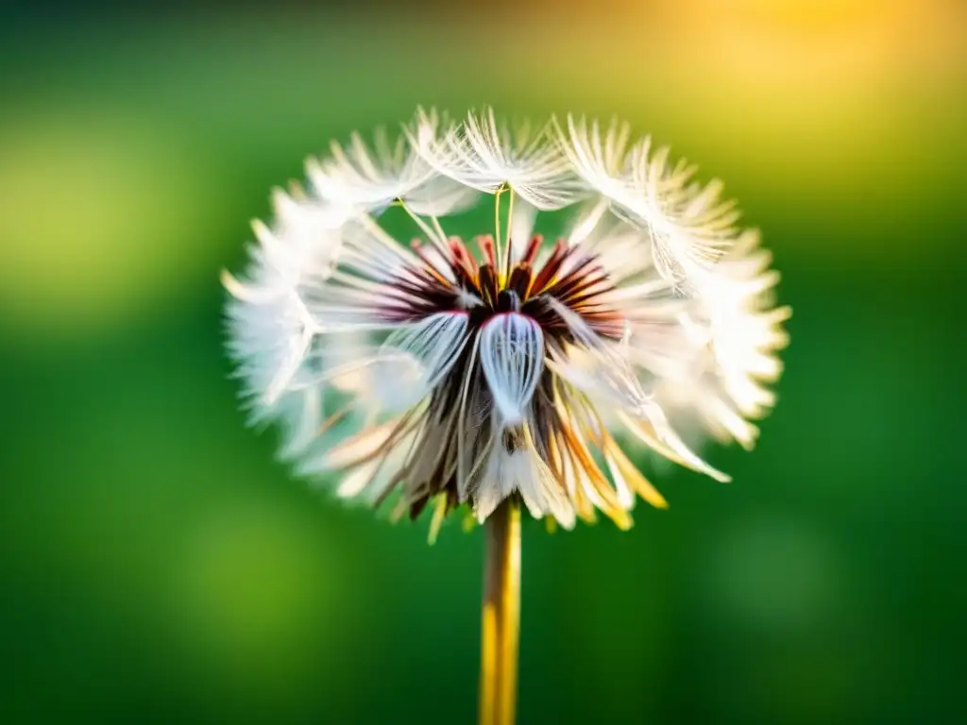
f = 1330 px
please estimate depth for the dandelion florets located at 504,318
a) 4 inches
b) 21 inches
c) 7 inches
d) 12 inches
a

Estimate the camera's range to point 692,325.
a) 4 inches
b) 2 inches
a

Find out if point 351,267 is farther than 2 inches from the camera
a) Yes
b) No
a

